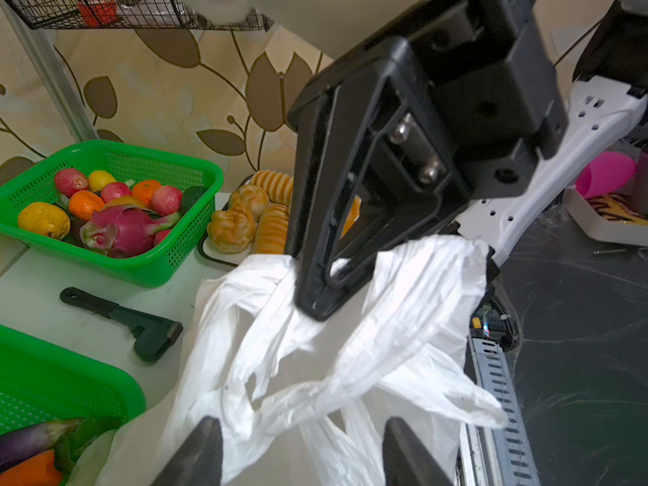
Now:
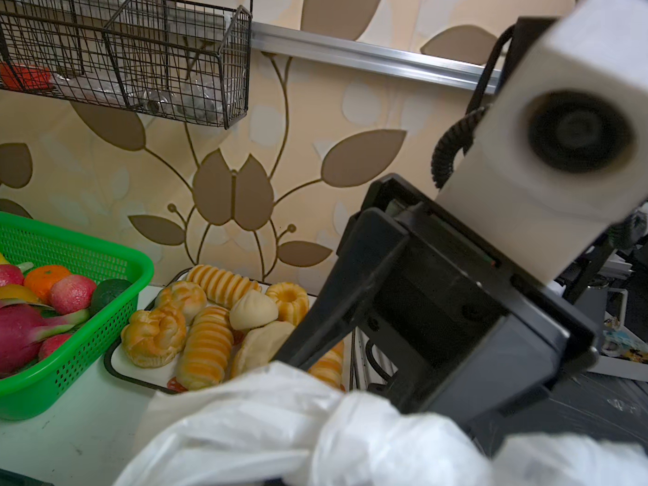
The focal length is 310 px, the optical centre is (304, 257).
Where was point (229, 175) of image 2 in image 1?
[276, 78]
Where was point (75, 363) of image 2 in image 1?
[179, 249]
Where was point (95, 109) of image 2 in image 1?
[155, 33]
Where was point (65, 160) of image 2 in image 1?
[139, 86]
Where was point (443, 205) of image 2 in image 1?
moved
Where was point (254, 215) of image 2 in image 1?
hidden
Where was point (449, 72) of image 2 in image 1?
out of view
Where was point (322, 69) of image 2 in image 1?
out of view
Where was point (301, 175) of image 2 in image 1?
hidden
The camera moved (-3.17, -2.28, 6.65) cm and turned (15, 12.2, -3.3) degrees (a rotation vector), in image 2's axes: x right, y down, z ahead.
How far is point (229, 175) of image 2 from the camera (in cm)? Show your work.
Match in image 1: (276, 78)
Lens distortion: small, but non-square pixels can throw off triangulation
Estimated depth ≈ 55.5 cm
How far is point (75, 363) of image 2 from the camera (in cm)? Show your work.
Match in image 1: (179, 249)
Lens distortion: small, but non-square pixels can throw off triangulation
Estimated depth ≈ 38.4 cm
